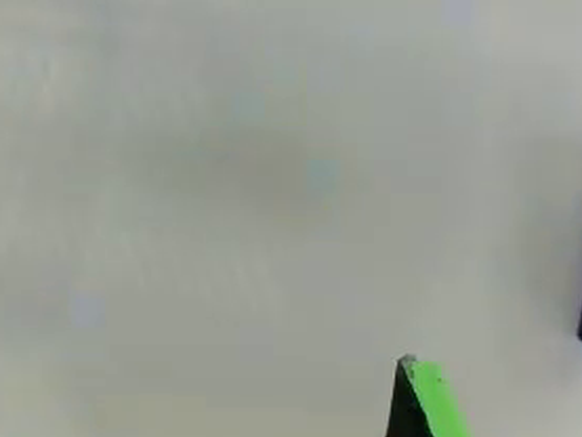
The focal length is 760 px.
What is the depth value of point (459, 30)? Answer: About 38.3cm from the camera.
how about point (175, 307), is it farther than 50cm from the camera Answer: No.
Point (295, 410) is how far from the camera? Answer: Roughly 44.4cm from the viewpoint.
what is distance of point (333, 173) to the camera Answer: That's 40.2cm.
